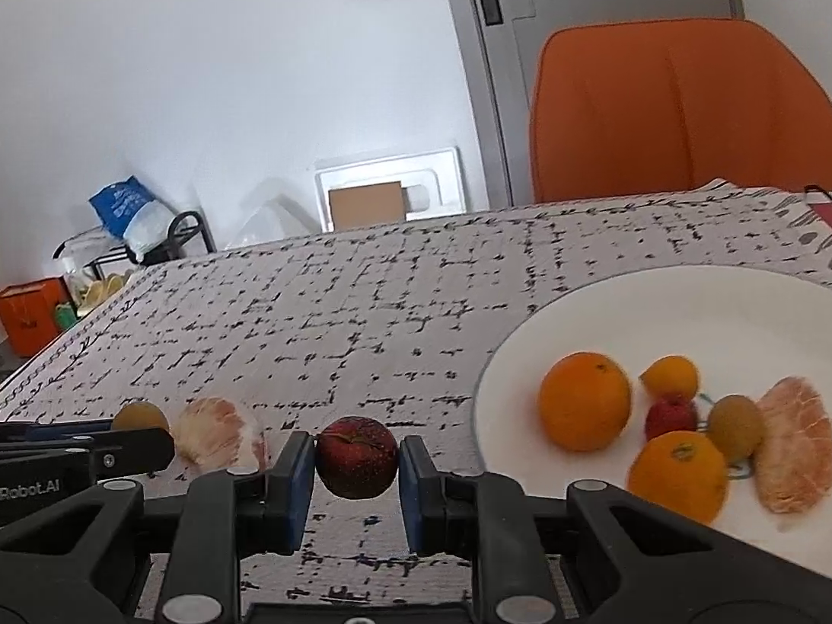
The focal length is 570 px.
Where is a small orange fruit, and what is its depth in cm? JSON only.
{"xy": [587, 390], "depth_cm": 21.0}
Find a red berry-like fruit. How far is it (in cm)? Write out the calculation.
Location: (354, 452)
Edge pixels: (356, 417), (356, 499)
Apparent size = 499 - 417 = 82 px
True size ~ 2.0 cm
Distance = focal length * true size / apparent size = 570 * 2.0 / 82 = 13.9 cm
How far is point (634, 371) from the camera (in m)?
0.250
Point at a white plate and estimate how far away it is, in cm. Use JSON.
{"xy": [752, 328], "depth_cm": 23.5}
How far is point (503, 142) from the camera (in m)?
1.613
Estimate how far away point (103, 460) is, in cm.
18.7
